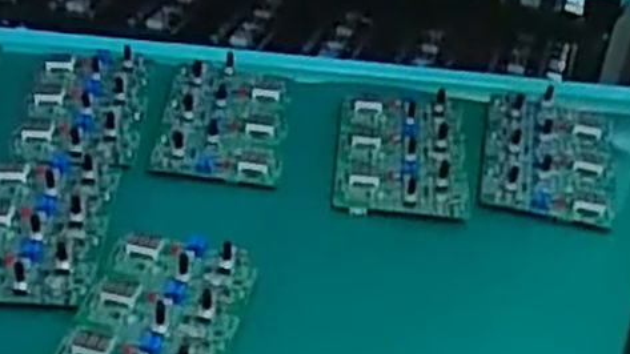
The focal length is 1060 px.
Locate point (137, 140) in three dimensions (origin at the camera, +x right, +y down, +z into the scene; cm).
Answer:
(-14.4, -3.0, 85.1)

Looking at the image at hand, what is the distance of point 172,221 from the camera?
2.565 ft

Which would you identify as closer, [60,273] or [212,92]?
[60,273]

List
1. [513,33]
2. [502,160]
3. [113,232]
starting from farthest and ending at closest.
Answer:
1. [513,33]
2. [502,160]
3. [113,232]

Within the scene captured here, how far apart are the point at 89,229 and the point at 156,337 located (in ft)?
0.410

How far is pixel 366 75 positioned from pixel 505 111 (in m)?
0.135

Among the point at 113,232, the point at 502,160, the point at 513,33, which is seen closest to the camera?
the point at 113,232

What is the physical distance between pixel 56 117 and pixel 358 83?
0.883ft

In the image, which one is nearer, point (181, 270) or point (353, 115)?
point (181, 270)

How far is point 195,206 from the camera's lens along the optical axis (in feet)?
2.637

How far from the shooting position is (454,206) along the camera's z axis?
0.822 m

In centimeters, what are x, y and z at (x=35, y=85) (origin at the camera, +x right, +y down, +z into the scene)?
(-24.4, -7.9, 90.9)

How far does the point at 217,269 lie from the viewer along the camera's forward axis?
28.89 inches

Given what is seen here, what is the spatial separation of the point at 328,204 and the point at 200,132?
12.6 cm

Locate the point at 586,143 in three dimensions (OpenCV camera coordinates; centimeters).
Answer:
(22.5, -2.9, 89.2)

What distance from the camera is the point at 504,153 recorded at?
2.843ft

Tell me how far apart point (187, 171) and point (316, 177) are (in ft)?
0.335

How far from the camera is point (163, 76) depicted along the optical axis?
36.20 inches

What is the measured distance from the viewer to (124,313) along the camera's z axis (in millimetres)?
701

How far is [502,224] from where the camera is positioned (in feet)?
2.707

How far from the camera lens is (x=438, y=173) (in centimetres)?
83.7

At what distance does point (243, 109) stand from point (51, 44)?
7.78 inches

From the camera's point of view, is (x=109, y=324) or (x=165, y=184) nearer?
(x=109, y=324)
